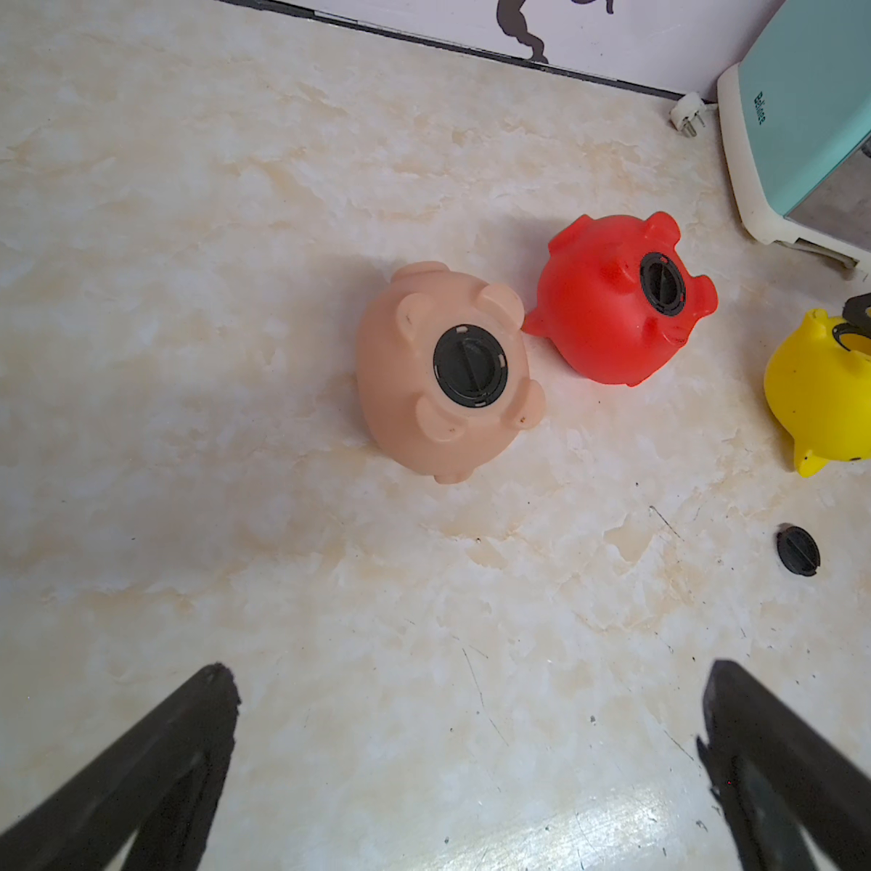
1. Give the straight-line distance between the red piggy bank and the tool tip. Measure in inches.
10.8in
